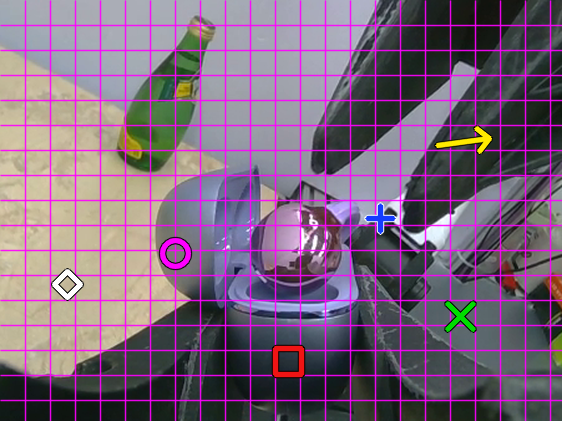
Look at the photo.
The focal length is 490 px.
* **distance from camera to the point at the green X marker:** 689 mm.
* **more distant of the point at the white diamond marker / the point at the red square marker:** The point at the white diamond marker.
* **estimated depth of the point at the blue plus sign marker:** 442 mm.
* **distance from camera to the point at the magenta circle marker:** 95 mm.
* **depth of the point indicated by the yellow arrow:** 97 mm.
